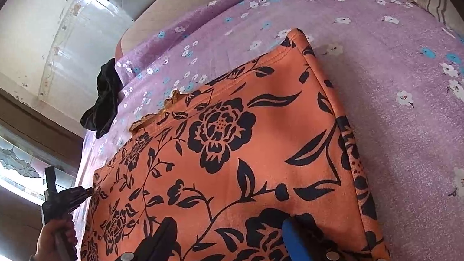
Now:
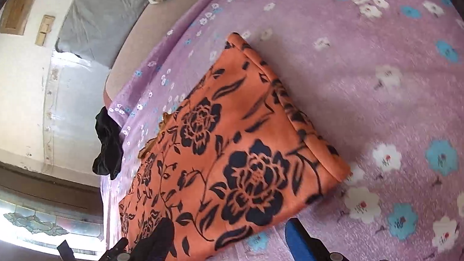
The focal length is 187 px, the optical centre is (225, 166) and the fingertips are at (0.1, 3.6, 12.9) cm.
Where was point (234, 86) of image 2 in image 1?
[283, 101]
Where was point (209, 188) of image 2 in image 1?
[216, 229]
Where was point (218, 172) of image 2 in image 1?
[236, 216]
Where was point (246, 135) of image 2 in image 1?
[291, 192]
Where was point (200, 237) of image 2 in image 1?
out of view
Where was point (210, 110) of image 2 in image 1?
[238, 118]
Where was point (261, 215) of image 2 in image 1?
out of view
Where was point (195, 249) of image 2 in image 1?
out of view
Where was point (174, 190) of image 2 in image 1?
[161, 199]
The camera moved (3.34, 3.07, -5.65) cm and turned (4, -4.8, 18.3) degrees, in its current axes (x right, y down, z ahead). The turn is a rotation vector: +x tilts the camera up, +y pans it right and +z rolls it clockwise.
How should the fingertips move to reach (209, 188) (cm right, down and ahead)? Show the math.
Same point in image 1: (216, 229)
Lens distortion: small
Corrected for the turn = (216, 229) rotated by (-4, 4.8, -18.3) degrees = (254, 241)
Shift in y = 241 - 188 = 53 px
Pixels from centre = 241 - 166 = 75 px
Depth = (focal length * move down - pixels from centre * move ahead) / shift = (187 * 3.07 - 75 * (-5.65)) / 53 = (574.09 - (-423.75)) / 53 = 997.84 / 53 = 18.8 cm
Right of the camera = (x - centre x) * depth / focal length = (209 - 225) * 18.8 / 187 = -1.6 cm
Down from the camera = (y - centre y) * depth / focal length = (188 - 166) * 18.8 / 187 = 2.2 cm
From the fingertips = (right, down, depth) - fingertips = (-1.6, 2.2, 18.8) - (0.1, 3.6, 12.9) = (-1.7, -1.4, 5.9) cm
If I closed now, would that point be between the fingertips? no
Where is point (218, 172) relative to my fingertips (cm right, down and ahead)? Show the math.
Same point in image 1: (236, 216)
Lens distortion: small
Corrected for the turn = (236, 216) rotated by (-4, 4.8, -18.3) degrees = (270, 222)
Shift in x = 270 - 218 = 52 px
Pixels from centre = 270 - 225 = 45 px
Depth = (focal length * move right - pixels from centre * move ahead) / shift = (187 * 3.34 - 45 * (-5.65)) / 52 = (624.58 - (-254.25)) / 52 = 878.83 / 52 = 16.9 cm
Right of the camera = (x - centre x) * depth / focal length = (218 - 225) * 16.9 / 187 = -0.6 cm
Down from the camera = (y - centre y) * depth / focal length = (172 - 166) * 16.9 / 187 = 0.5 cm
From the fingertips = (right, down, depth) - fingertips = (-0.6, 0.5, 16.9) - (0.1, 3.6, 12.9) = (-0.7, -3.1, 4.0) cm
If I closed now, would that point be between the fingertips? no
